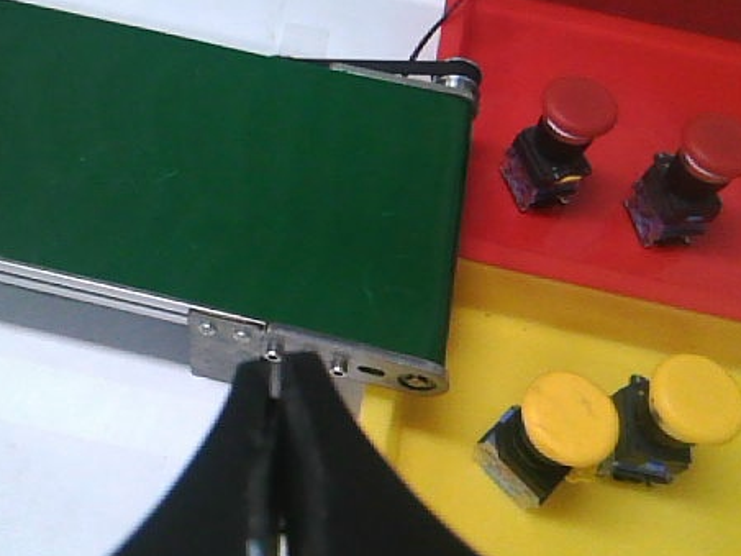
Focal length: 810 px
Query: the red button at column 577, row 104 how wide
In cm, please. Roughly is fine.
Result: Something like 4 cm.
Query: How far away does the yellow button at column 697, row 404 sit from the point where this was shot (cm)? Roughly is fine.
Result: 33 cm.
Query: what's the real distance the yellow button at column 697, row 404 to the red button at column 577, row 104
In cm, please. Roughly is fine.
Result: 16 cm or so.
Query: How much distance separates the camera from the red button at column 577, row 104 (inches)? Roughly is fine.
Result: The depth is 16 in.
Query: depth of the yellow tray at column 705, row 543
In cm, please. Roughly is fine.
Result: It's about 37 cm away.
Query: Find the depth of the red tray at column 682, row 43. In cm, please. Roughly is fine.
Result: 55 cm, roughly.
